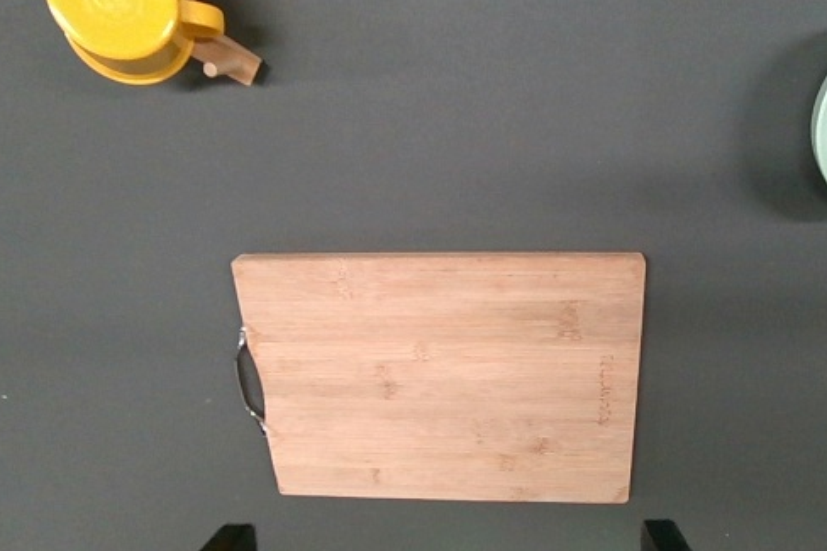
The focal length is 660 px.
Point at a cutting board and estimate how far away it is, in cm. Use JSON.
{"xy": [456, 377], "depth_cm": 55.9}
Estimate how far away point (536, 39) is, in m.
0.457
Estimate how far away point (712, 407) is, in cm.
56.7
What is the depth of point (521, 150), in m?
0.489
